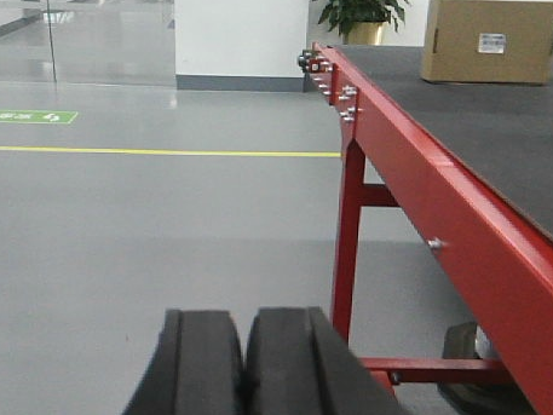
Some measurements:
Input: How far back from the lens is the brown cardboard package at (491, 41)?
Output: Around 45.3 inches.
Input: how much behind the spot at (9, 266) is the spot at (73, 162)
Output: Around 34.9 inches.
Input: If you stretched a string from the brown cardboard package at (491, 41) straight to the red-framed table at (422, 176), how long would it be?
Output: Around 20.9 inches.
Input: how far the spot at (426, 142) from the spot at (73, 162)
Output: Around 90.0 inches.
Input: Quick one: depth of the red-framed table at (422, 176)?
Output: Around 29.6 inches.
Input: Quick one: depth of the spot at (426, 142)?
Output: Around 31.7 inches.
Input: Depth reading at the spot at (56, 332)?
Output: Around 63.0 inches.
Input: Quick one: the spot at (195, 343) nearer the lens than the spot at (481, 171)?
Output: Yes.
